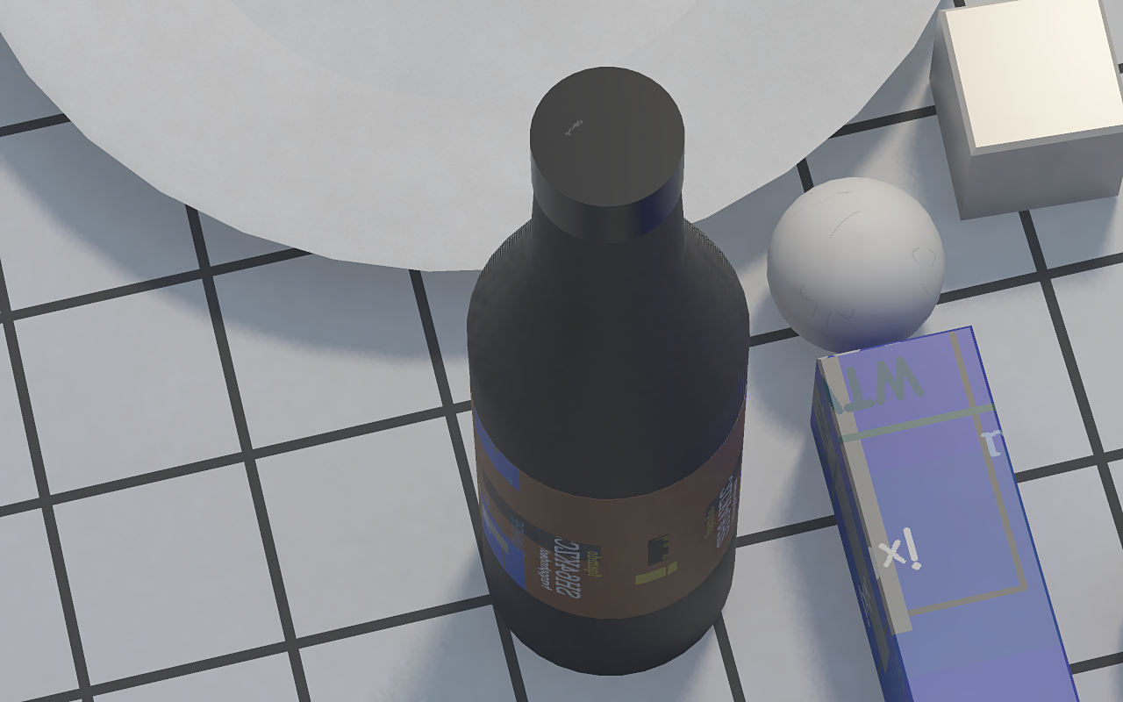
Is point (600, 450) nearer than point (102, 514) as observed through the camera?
Yes

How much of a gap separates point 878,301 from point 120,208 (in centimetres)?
19.2

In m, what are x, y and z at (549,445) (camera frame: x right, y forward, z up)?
(-0.002, 0.958, -0.020)

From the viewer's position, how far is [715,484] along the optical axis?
1001mm

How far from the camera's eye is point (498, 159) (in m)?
1.127

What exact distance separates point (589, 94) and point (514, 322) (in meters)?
0.073

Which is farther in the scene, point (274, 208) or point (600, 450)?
point (274, 208)

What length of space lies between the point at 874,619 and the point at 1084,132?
129mm

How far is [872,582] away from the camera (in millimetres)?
1058

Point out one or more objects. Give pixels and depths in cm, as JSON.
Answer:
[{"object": "ball", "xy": [855, 265], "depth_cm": 108.1}, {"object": "bottle", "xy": [608, 390], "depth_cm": 94.2}]

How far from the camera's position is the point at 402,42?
1.147 m

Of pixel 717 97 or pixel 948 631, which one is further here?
pixel 717 97

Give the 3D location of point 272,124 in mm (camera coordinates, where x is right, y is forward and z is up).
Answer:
(-71, 1130, 56)

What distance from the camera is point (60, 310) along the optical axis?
3.686 feet

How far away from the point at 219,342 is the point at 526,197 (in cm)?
8.3

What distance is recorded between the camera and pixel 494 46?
3.759 feet

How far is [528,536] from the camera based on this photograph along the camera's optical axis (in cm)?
101.6

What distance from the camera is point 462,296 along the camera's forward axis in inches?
44.24
